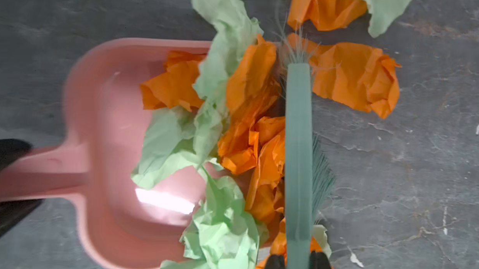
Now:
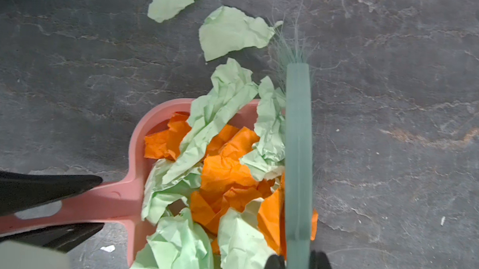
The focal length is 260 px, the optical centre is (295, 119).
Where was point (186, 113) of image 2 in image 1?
moved
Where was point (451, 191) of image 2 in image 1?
out of view
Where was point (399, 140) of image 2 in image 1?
[423, 33]
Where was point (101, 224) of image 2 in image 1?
moved
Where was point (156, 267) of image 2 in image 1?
moved
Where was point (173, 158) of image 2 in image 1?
moved
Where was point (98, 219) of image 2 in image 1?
moved
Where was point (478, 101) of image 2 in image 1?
out of view
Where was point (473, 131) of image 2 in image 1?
out of view
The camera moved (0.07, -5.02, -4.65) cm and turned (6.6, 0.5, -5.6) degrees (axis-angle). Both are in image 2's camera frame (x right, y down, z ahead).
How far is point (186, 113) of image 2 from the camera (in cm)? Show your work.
Match in image 1: it moved, so can't triangulate
Depth by eye ~ 20.9 cm
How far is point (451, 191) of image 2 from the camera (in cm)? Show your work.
Match in image 1: out of view, so can't triangulate
Depth by eye ~ 27.1 cm
